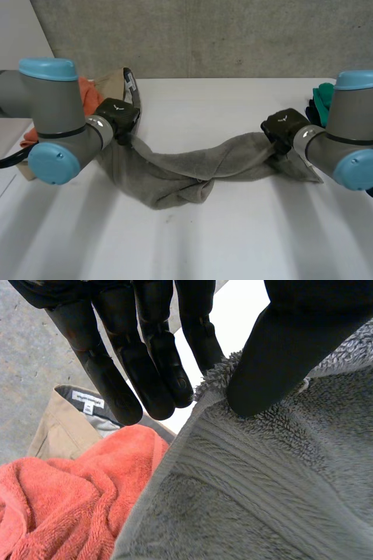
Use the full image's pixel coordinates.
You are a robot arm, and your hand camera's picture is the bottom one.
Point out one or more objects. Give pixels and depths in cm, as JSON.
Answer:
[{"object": "tan garment", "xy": [64, 426], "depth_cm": 38.3}, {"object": "orange cloth", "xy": [64, 502], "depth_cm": 24.9}]

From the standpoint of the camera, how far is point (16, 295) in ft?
1.465

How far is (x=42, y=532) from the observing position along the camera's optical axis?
18.7cm

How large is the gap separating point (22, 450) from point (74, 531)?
43.7 cm

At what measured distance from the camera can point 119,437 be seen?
35.4 centimetres

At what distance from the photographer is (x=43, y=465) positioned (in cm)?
30.5

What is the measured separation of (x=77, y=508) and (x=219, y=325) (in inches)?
16.69

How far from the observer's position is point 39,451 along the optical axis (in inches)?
15.62

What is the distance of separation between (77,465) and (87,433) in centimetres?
8.8

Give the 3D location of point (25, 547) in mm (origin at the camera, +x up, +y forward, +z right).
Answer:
(-98, 177, -126)

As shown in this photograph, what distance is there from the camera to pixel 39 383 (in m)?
0.508

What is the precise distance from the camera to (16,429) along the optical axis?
0.511 metres

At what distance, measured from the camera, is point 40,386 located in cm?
51.1

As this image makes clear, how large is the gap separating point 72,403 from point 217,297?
1.542 ft

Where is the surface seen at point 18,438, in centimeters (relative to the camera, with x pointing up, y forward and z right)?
(-3.8, 51.8, -38.6)

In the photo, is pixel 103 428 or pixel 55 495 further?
pixel 103 428

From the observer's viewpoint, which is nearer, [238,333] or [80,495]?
[80,495]
